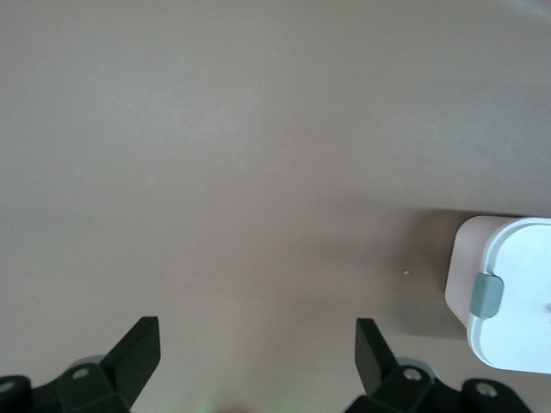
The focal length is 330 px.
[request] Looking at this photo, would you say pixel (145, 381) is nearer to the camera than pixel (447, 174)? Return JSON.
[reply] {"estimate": true}
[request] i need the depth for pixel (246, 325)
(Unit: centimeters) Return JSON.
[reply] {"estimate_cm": 66.2}
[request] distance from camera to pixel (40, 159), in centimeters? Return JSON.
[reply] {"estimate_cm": 60.5}
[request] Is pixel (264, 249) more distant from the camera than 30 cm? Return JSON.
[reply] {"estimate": true}
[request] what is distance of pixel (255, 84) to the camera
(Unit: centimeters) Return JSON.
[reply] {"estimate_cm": 57.9}
